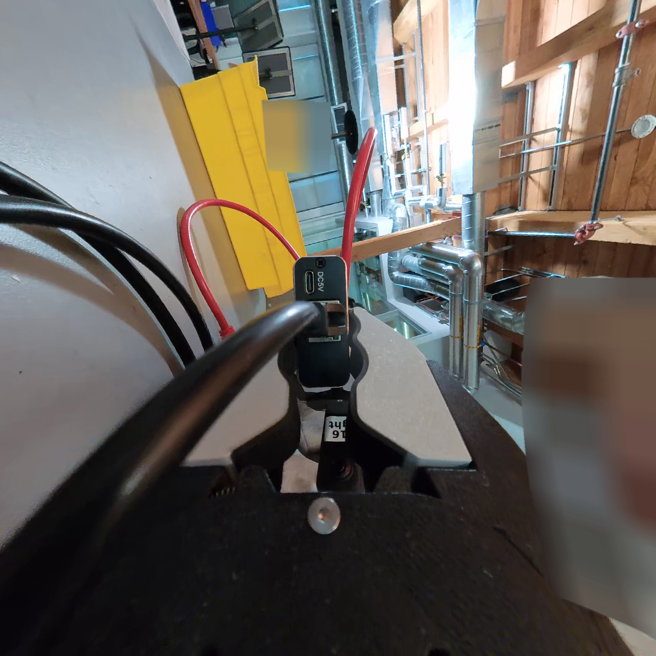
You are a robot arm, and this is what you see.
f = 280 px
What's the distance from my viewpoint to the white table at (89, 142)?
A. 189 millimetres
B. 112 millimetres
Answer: B. 112 millimetres
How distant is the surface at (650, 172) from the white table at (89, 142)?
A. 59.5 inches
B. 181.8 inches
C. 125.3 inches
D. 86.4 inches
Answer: C. 125.3 inches
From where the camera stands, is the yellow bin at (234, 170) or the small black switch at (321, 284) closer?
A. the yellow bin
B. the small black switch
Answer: B. the small black switch
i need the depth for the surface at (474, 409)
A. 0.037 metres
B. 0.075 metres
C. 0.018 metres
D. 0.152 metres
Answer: B. 0.075 metres
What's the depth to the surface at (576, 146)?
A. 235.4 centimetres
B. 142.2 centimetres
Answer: A. 235.4 centimetres
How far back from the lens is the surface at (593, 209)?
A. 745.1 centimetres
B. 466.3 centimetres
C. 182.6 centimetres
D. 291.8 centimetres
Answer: C. 182.6 centimetres
